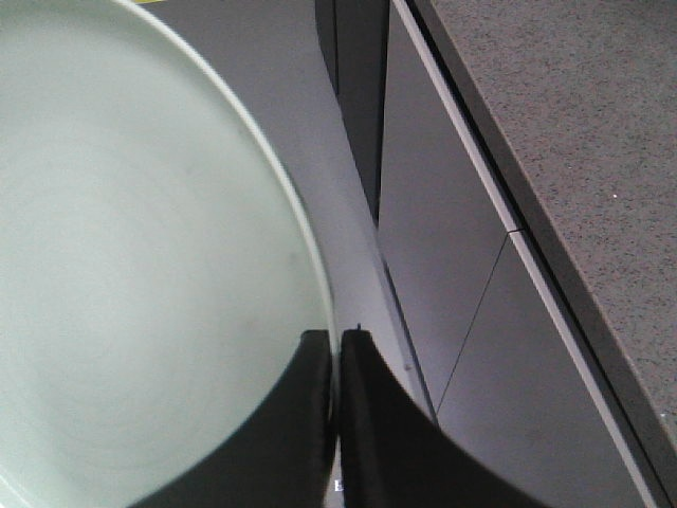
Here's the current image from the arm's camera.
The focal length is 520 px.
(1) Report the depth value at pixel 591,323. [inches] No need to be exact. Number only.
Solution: 17
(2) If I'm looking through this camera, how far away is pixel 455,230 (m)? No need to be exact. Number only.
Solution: 0.70
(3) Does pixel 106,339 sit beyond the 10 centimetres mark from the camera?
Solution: yes
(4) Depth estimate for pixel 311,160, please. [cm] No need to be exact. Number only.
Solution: 162
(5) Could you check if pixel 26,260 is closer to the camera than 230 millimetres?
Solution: yes
